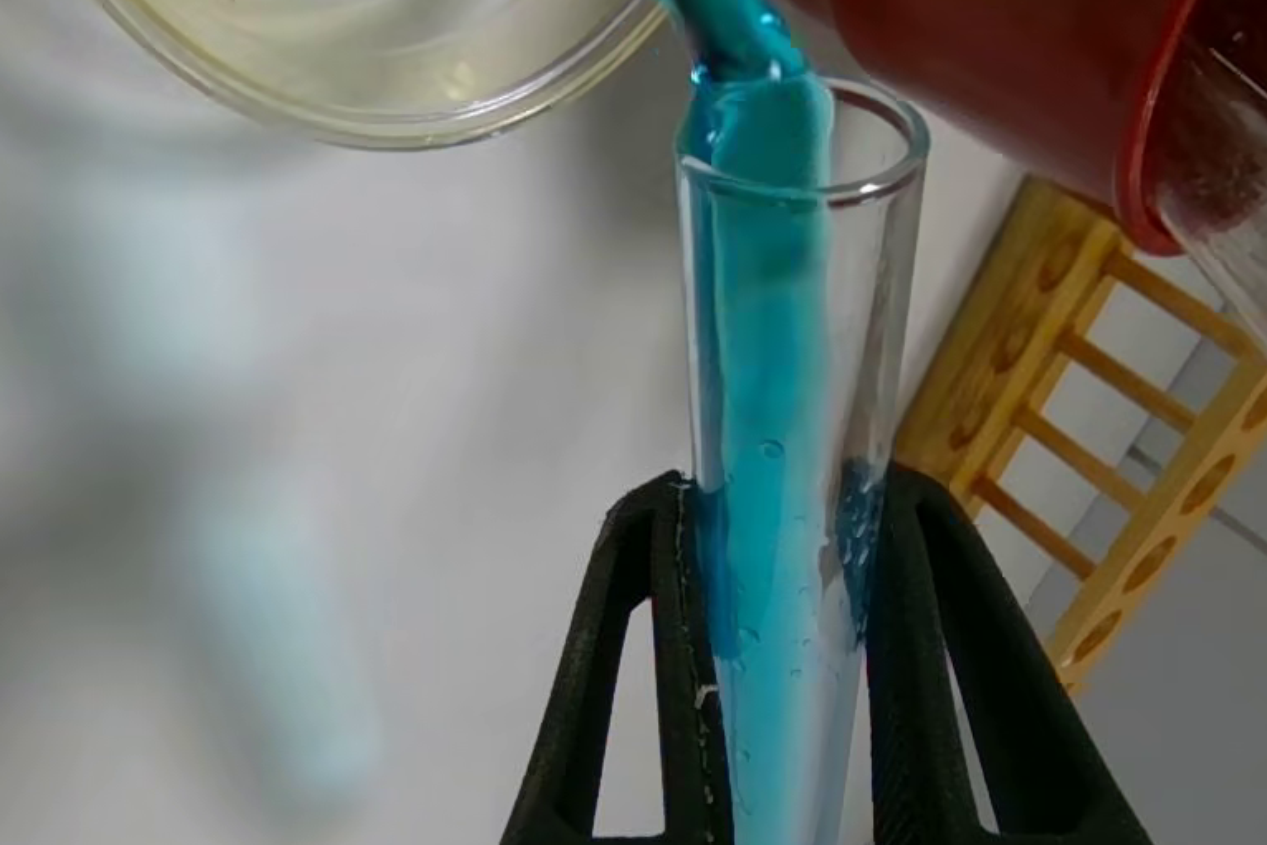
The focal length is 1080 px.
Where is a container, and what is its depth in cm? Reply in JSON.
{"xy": [354, 58], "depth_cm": 16.2}
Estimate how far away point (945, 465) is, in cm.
35.8
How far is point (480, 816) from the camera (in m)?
0.34
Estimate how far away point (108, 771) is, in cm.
22.4
